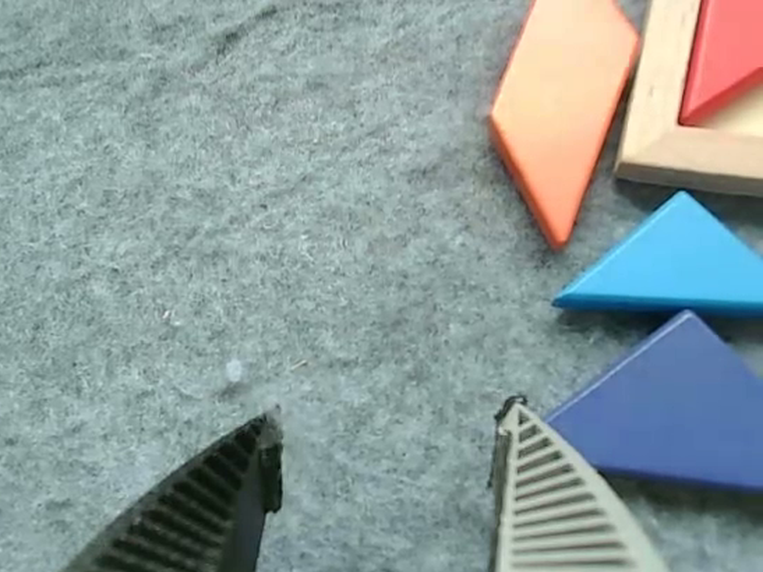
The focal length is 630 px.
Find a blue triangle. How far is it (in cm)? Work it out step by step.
Position in the image: (673, 257)
Edge pixels: (658, 309), (662, 203)
Apparent size = sqrt((662 - 658)^2 + (309 - 203)^2) = 106 px
True size ≈ 2.2 cm
Distance from the camera = focal length * true size / apparent size = 630 * 2.2 / 106 = 13.1 cm
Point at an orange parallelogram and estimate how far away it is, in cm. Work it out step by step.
Position in the image: (564, 105)
Edge pixels: (495, 91), (605, 132)
Apparent size = sqrt((605 - 495)^2 + (132 - 91)^2) = 117 px
True size ≈ 2.5 cm
Distance from the camera = focal length * true size / apparent size = 630 * 2.5 / 117 = 13.5 cm
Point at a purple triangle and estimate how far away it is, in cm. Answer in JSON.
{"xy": [666, 410], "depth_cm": 12.3}
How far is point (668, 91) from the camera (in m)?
0.13
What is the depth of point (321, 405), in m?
0.15
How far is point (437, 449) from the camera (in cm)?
14.2
